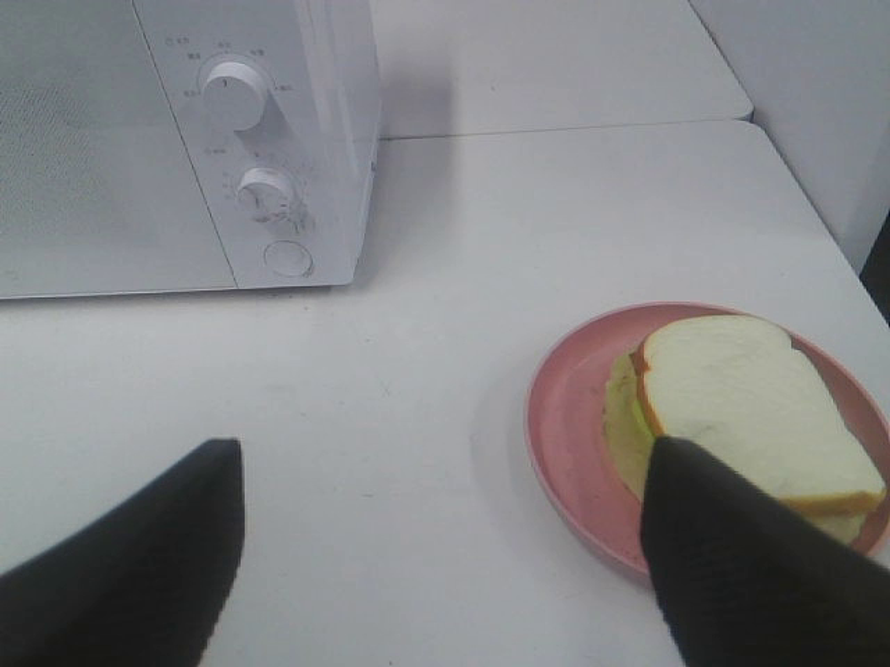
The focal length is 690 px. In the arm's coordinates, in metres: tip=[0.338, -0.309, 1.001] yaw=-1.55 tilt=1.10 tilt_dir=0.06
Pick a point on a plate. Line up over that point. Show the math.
Plate: pixel (570, 417)
Going straight down, the gripper lands: below the image
Offset right in the image ≈ 0.068 m
Offset up in the image ≈ 0.190 m
Image right, in the arm's axes = (cos(yaw), sin(yaw)) = (cos(-1.55), sin(-1.55)) = (0.021, -1.000)
Image up, in the arm's axes = (-sin(yaw), cos(yaw)) = (1.000, 0.021)
Move = offset right × image right + offset up × image up = 0.068 × (0.021, -1.000) + 0.190 × (1.000, 0.021) = (0.191, -0.064) m
Goal = tip + move = (0.338, -0.309) + (0.191, -0.064) = (0.529, -0.373) m
Distance to move = √(0.191² + (-0.064)²) = 0.201 m
Lined up already (within 0.02 m)? 0.201 ≥ 0.02, so no
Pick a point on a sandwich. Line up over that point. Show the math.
Sandwich: pixel (736, 403)
Going straight down, the gripper lands: below the image
Offset right in the image ≈ 0.154 m
Offset up in the image ≈ 0.165 m
Image right, in the arm's axes = (cos(yaw), sin(yaw)) = (cos(-1.55), sin(-1.55)) = (0.021, -1.000)
Image up, in the arm's axes = (-sin(yaw), cos(yaw)) = (1.000, 0.021)
Move = offset right × image right + offset up × image up = 0.154 × (0.021, -1.000) + 0.165 × (1.000, 0.021) = (0.168, -0.151) m
Goal = tip + move = (0.338, -0.309) + (0.168, -0.151) = (0.506, -0.460) m
Distance to move = √(0.168² + (-0.151)²) = 0.226 m
Lined up already (within 0.02 m)? 0.226 ≥ 0.02, so no
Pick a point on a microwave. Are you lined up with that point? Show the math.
Microwave: pixel (182, 153)
Going straight down, the gripper lands: below the image
Offset right in the image ≈ -0.180 m
Offset up in the image ≈ 0.333 m
Image right, in the arm's axes = (cos(yaw), sin(yaw)) = (cos(-1.55), sin(-1.55)) = (0.021, -1.000)
Image up, in the arm's axes = (-sin(yaw), cos(yaw)) = (1.000, 0.021)
Move = offset right × image right + offset up × image up = -0.180 × (0.021, -1.000) + 0.333 × (1.000, 0.021) = (0.329, 0.187) m
Goal = tip + move = (0.338, -0.309) + (0.329, 0.187) = (0.667, -0.122) m
Distance to move = √(0.329² + 0.187²) = 0.378 m
Lined up (within 0.02 m)? 0.378 ≥ 0.02, so no
